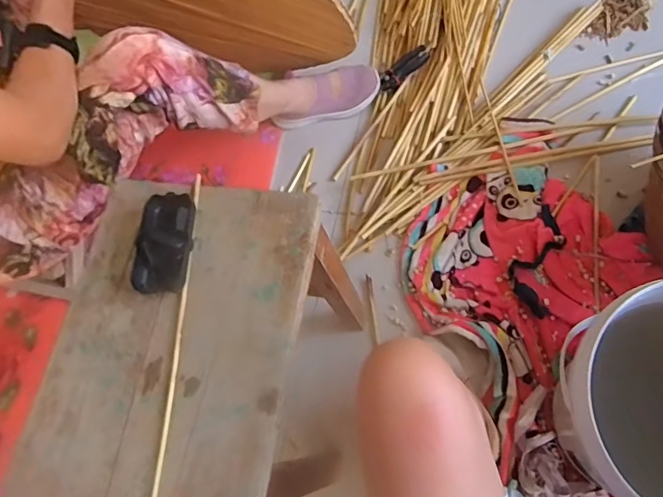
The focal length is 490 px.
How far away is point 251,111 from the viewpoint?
3.009 feet

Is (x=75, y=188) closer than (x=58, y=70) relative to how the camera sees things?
No

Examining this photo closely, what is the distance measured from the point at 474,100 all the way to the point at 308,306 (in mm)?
590

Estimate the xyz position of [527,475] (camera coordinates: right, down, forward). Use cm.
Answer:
(32.2, 37.3, 75.3)

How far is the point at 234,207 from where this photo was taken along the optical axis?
1.934 ft

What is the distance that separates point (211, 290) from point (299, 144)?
67.4cm

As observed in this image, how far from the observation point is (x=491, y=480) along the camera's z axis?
0.46 metres

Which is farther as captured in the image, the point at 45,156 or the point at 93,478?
the point at 45,156

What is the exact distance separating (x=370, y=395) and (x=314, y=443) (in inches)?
22.04

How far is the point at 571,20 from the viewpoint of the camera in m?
1.10

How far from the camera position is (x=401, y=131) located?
108.1 centimetres

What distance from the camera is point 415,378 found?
442 mm

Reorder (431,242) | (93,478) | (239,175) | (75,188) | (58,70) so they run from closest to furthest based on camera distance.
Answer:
(93,478) < (58,70) < (75,188) < (431,242) < (239,175)

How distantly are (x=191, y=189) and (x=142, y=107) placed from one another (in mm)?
281

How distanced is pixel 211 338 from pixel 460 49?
881 mm

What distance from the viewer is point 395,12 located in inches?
48.32

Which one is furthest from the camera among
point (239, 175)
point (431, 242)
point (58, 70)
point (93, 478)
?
point (239, 175)

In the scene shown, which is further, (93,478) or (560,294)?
(560,294)

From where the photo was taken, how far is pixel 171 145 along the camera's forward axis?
52.38 inches

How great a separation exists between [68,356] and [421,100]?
82.9 cm

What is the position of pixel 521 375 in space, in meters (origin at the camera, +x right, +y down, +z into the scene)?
(0.340, 0.227, 0.827)

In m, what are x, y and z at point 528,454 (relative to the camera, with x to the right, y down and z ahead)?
(0.329, 0.345, 0.767)

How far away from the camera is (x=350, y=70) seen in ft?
3.63
